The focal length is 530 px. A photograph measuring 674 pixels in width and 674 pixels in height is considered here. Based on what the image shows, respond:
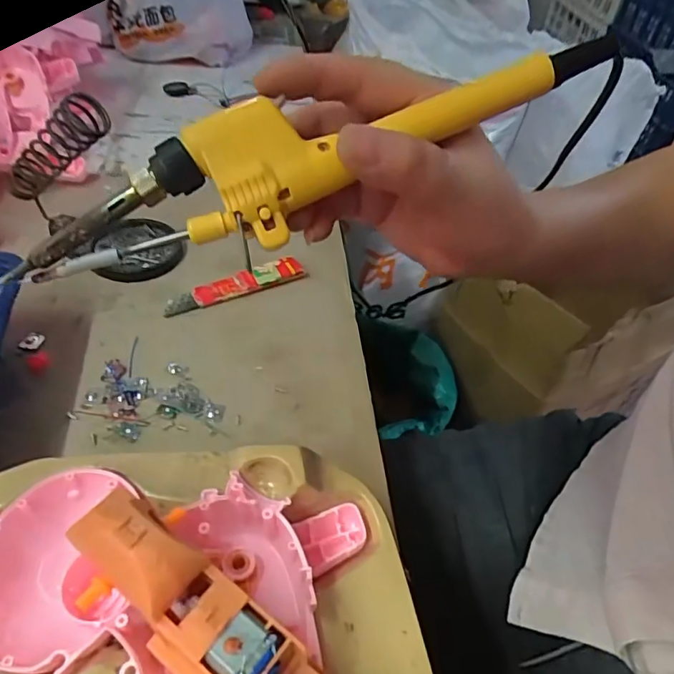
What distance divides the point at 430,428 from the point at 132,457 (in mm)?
581

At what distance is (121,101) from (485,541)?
0.59 meters

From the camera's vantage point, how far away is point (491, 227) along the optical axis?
216mm

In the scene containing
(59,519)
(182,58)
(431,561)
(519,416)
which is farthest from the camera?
(519,416)

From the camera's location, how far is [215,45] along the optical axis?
2.229ft

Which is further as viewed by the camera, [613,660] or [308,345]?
[308,345]

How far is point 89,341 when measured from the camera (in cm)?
34.0

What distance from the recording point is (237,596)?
0.17m

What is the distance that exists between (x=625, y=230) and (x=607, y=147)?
89.9cm

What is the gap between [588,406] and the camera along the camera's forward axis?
0.85 meters

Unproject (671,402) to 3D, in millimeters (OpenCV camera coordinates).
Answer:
(144, 28, 229)

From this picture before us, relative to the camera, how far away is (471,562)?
1.083 ft

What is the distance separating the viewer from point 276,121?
189 millimetres

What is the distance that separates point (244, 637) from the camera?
6.17 inches

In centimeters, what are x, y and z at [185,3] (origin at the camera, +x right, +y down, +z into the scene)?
(-20.3, -44.8, 71.2)

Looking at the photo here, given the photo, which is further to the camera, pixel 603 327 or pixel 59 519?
pixel 603 327

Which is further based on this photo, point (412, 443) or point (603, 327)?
point (603, 327)

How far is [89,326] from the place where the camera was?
34.8 centimetres

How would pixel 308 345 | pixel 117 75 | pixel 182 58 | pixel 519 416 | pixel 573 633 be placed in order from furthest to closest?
pixel 519 416 > pixel 182 58 > pixel 117 75 > pixel 308 345 > pixel 573 633

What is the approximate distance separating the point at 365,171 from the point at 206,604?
15.0cm

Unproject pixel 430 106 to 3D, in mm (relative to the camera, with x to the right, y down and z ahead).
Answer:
(35, -88, 202)

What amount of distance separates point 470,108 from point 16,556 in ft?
0.81

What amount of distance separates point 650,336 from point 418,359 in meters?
0.35
